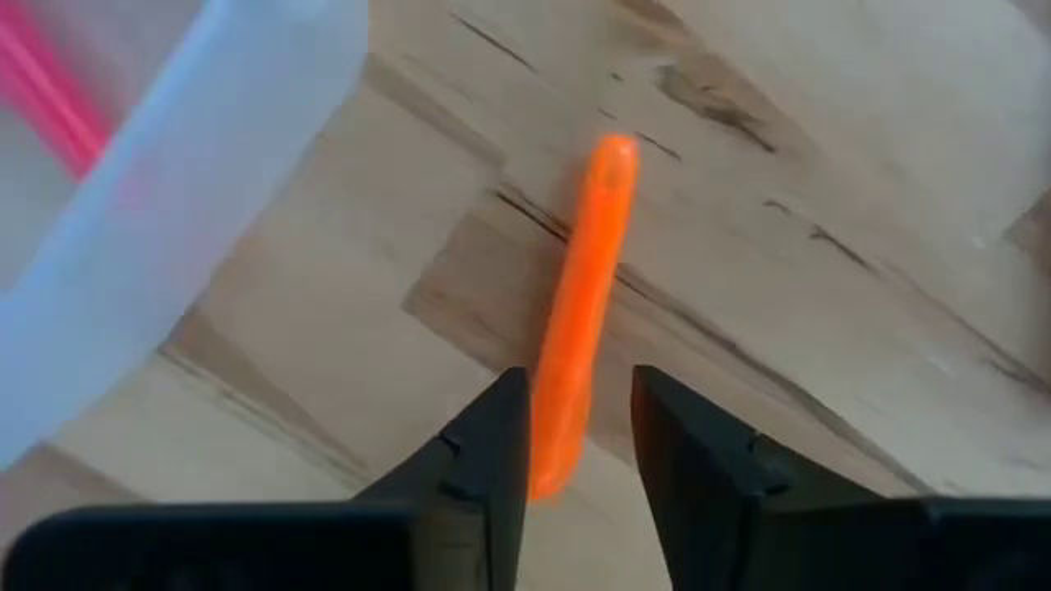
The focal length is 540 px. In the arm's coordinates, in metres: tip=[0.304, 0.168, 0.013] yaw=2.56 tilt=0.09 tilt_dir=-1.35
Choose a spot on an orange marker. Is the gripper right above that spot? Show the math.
Orange marker: pixel (578, 320)
Where the gripper would land: (583, 361)
Error right in the image ≈ -0.002 m
Error up in the image ≈ 0.010 m
Image right, in the arm's axes = (cos(yaw), sin(yaw)) = (cos(2.56), sin(2.56)) = (-0.836, 0.549)
Image up, in the arm's axes = (-sin(yaw), cos(yaw)) = (-0.549, -0.836)
Move = error right * image right + error up * image up = -0.002 * (-0.836, 0.549) + 0.010 * (-0.549, -0.836) = (-0.004, -0.009) m
New position = tip + move = (0.304, 0.168) + (-0.004, -0.009) = (0.300, 0.159) m
Distance to move = sqrt((-0.004)^2 + (-0.009)^2) = 0.010 m
Lined up (within 0.02 m)? 0.010 < 0.02, so yes
